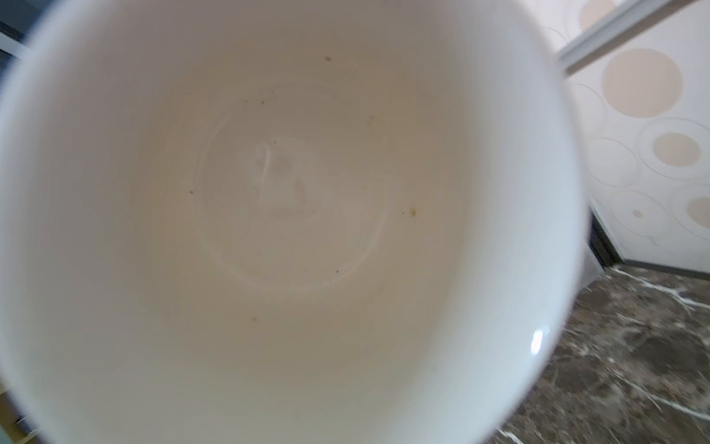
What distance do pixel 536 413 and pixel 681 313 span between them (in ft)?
0.884

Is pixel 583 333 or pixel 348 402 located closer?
pixel 348 402

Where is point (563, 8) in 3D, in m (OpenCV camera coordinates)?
(0.335, -0.322, 0.486)

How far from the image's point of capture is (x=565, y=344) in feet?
1.802

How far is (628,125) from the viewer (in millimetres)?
505

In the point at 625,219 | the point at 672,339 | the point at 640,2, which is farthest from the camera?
the point at 625,219

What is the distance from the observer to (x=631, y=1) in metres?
0.381

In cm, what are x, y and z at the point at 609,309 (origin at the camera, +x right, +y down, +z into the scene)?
(47.6, 15.4, 55.7)

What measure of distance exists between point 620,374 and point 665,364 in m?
0.054

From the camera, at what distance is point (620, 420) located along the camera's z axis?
1.303ft

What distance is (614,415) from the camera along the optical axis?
40.7 centimetres

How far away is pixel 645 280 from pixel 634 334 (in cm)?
13.4

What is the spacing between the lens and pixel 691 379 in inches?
15.35

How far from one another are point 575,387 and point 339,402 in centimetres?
56.9

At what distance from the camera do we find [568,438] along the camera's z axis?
0.417 meters

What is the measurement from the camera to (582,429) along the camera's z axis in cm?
41.5

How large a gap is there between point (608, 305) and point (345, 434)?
27.66 inches

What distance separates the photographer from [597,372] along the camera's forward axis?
1.543 feet

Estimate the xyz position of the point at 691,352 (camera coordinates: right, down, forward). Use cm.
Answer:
(46.9, 17.1, 41.7)

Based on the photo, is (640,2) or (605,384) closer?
(640,2)

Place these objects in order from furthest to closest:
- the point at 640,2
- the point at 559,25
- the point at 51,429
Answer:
the point at 559,25 → the point at 640,2 → the point at 51,429

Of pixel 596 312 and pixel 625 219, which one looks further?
pixel 625 219

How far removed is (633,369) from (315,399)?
23.06 inches
